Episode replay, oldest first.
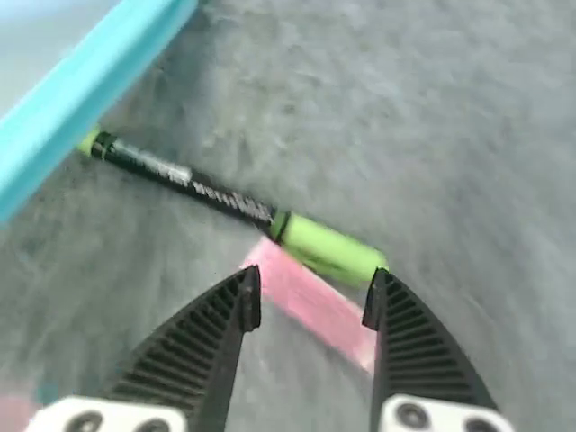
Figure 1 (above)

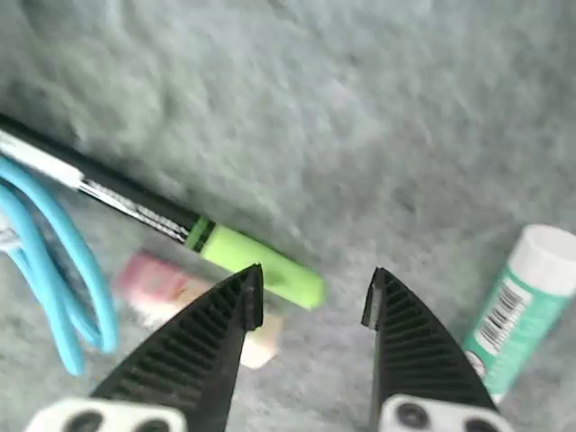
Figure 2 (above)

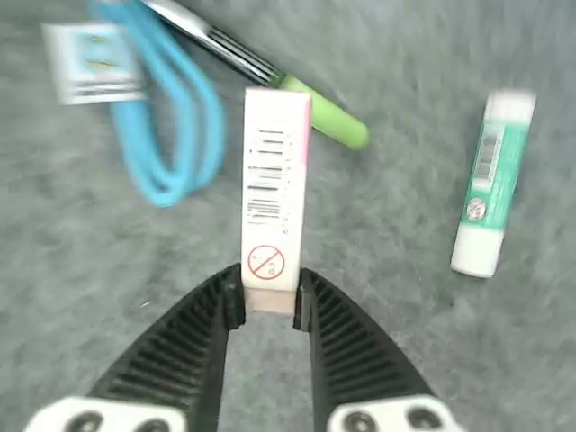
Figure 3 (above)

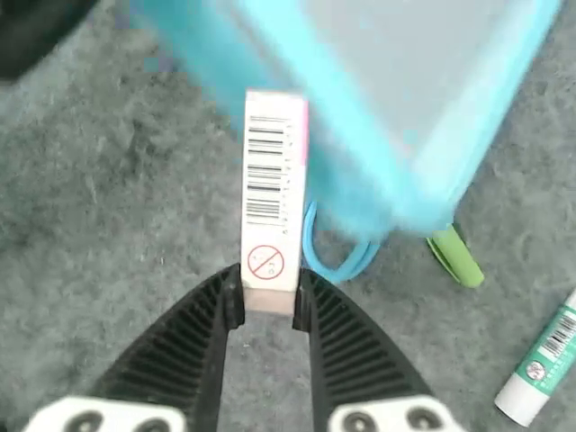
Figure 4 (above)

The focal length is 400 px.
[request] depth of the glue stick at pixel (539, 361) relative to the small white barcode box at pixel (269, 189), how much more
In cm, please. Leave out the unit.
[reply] 11.7
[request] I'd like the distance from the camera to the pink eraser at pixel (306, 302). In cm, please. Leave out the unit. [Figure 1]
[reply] 15.1
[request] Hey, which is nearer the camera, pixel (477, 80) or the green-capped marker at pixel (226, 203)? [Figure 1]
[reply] green-capped marker at pixel (226, 203)
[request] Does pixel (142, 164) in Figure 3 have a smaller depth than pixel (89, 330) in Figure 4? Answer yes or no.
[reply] yes
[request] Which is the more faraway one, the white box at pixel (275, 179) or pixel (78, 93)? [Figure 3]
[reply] pixel (78, 93)
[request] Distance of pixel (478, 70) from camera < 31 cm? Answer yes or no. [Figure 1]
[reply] yes
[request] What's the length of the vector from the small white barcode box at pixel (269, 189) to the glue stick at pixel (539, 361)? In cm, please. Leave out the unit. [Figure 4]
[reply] 20.5
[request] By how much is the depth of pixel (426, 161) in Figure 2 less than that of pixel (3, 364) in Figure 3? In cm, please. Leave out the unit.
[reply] 6.1
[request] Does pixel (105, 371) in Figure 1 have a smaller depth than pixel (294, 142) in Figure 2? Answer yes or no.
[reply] no
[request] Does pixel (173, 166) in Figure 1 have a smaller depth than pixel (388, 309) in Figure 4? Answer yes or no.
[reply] yes
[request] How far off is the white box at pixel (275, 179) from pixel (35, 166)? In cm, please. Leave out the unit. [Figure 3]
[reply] 12.7
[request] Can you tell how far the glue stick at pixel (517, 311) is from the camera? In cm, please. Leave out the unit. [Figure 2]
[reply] 12.9
